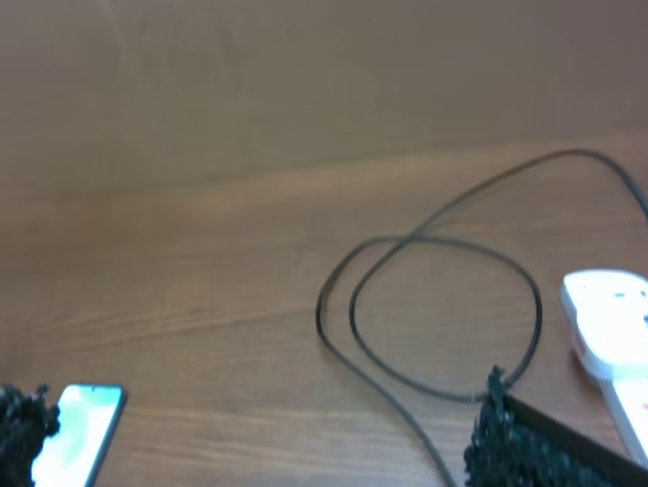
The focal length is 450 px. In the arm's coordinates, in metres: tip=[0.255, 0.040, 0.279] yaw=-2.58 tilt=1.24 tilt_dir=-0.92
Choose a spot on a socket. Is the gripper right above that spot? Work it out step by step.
Socket: at (636, 347)
Where the gripper would land: below the picture
Gap right in the picture ≈ 0.213 m
Gap up in the picture ≈ 0.137 m
Picture right, in the arm's axes = (cos(yaw), sin(yaw)) = (cos(-2.58), sin(-2.58)) = (-0.846, -0.533)
Picture up, in the arm's axes = (-sin(yaw), cos(yaw)) = (0.533, -0.846)
Move = gap right × picture right + gap up × picture up = 0.213 × (-0.846, -0.533) + 0.137 × (0.533, -0.846) = (-0.107, -0.229) m
New position = tip + move = (0.255, 0.040) + (-0.107, -0.229) = (0.148, -0.189) m
Distance to move = √((-0.107)² + (-0.229)²) = 0.253 m
Lined up (within 0.02 m)? 0.253 ≥ 0.02, so no
